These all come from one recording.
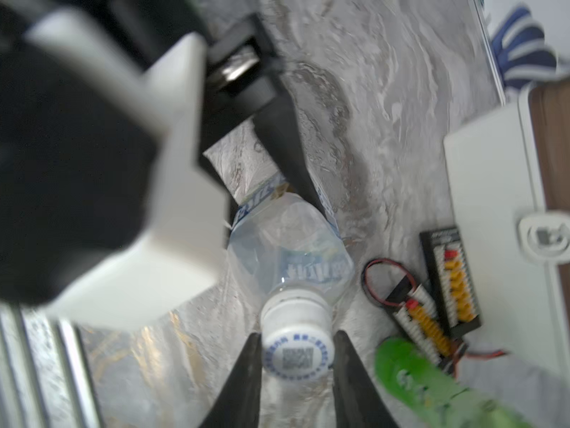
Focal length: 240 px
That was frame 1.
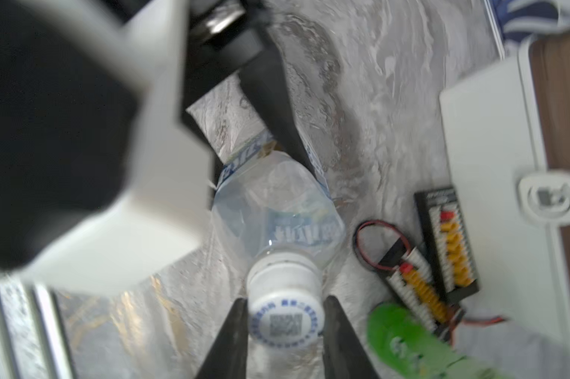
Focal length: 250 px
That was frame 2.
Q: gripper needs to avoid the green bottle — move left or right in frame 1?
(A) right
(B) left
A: B
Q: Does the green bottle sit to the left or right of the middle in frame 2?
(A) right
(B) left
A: A
